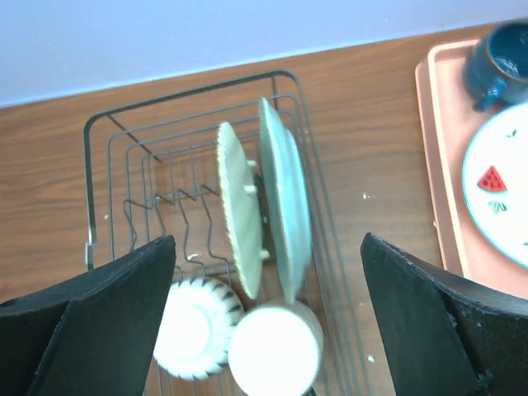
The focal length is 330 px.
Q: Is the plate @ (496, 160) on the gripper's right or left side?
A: right
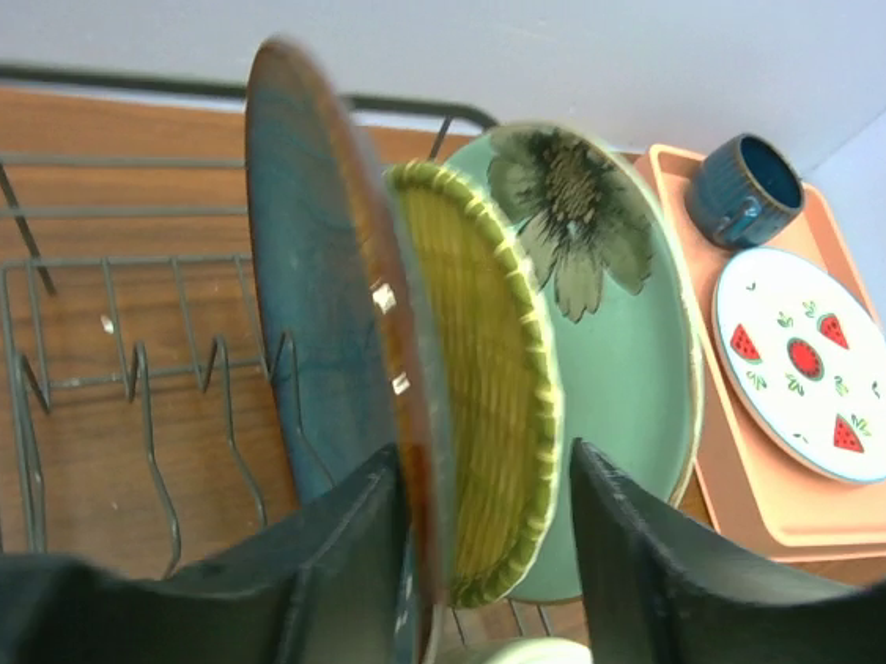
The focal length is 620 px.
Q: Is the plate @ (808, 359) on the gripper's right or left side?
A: right
